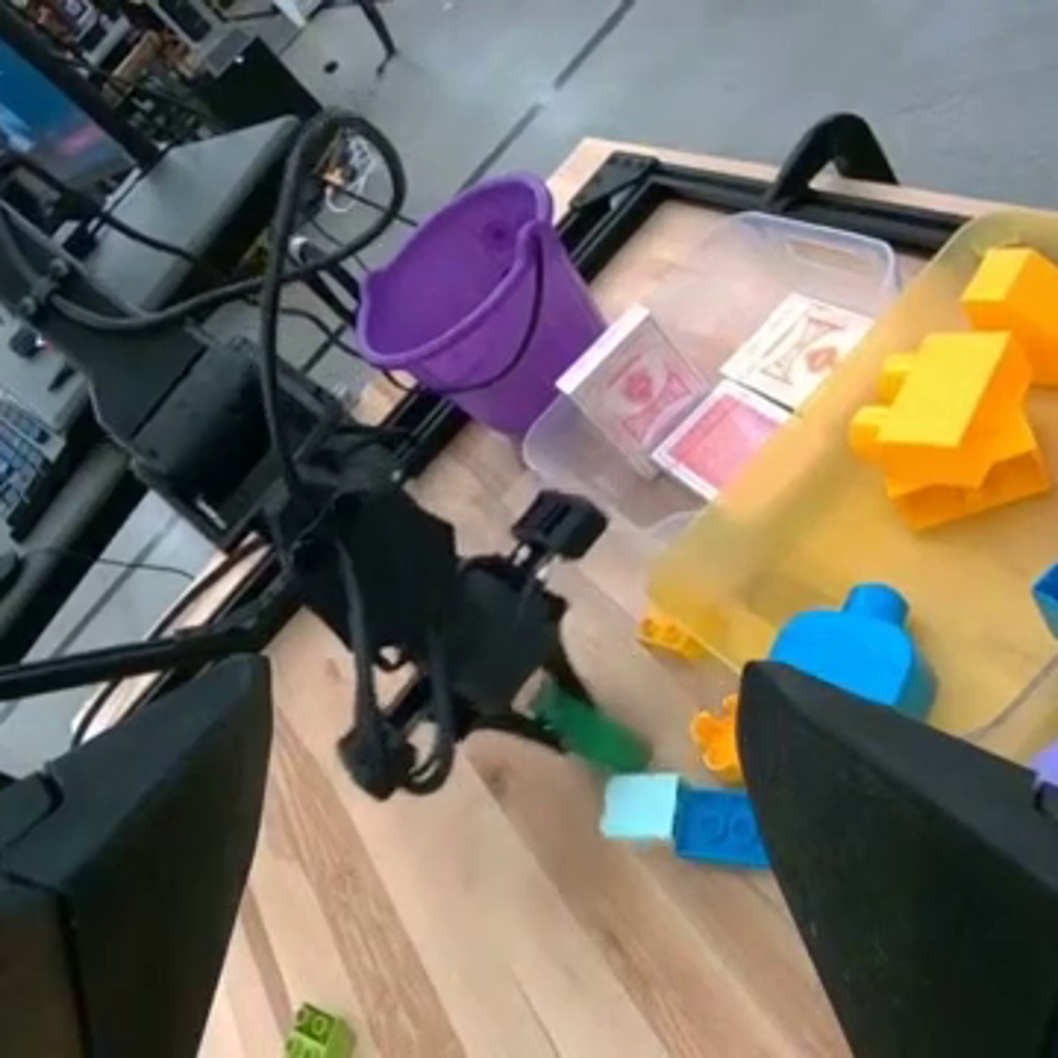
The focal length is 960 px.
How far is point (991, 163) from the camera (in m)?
1.771
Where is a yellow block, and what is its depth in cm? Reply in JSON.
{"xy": [924, 436], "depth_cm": 41.6}
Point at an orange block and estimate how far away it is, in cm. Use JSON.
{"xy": [1021, 298], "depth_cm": 42.8}
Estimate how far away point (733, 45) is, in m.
2.590
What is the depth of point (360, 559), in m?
0.375
